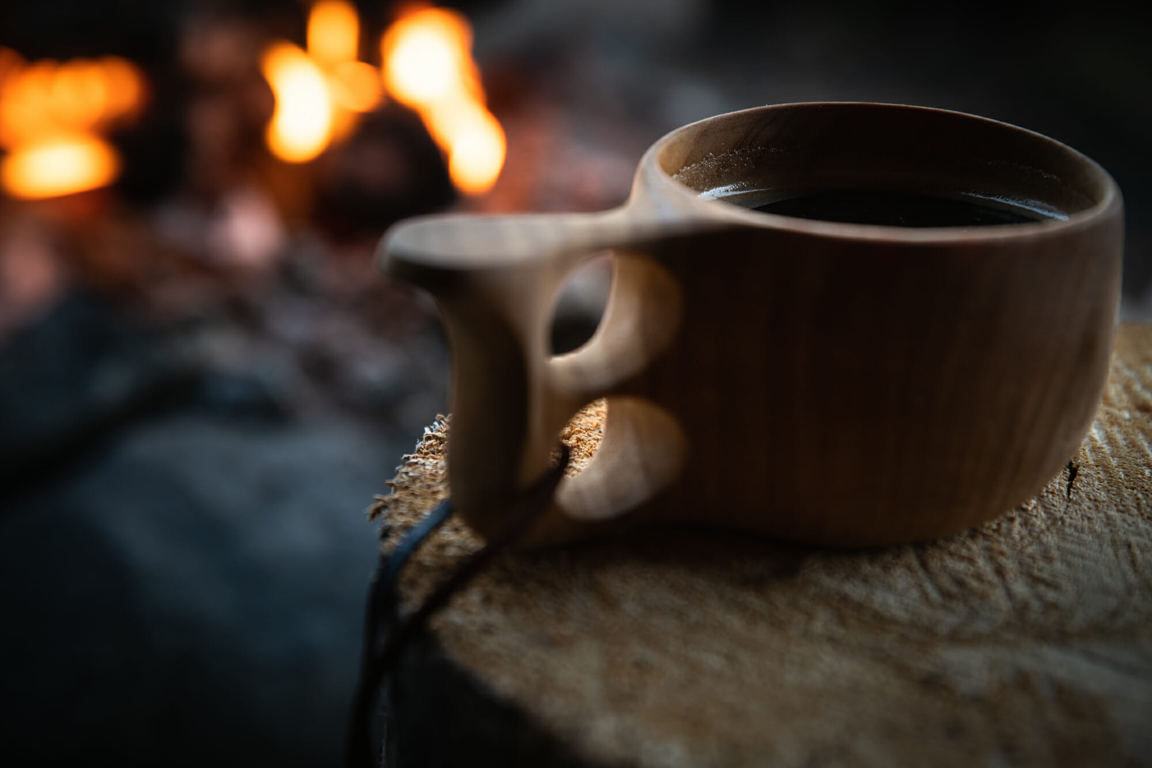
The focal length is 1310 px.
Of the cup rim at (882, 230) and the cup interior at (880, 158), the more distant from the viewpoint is the cup interior.
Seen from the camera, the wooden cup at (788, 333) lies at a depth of 212mm.
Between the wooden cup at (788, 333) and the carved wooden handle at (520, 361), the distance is 44mm.
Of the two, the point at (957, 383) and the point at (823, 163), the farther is the point at (823, 163).
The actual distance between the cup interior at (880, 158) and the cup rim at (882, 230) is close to 55mm.
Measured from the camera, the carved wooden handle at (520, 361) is 208mm away.
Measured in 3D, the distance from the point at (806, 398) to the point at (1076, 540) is 64mm.
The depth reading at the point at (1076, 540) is 240mm.
